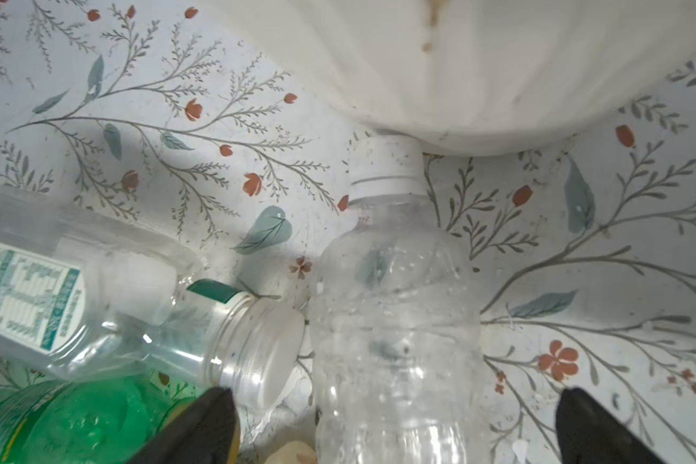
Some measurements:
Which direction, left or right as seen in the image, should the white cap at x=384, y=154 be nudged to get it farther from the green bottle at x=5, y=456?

Right

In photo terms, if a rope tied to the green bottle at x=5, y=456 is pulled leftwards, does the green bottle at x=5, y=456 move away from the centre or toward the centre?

Away from the centre

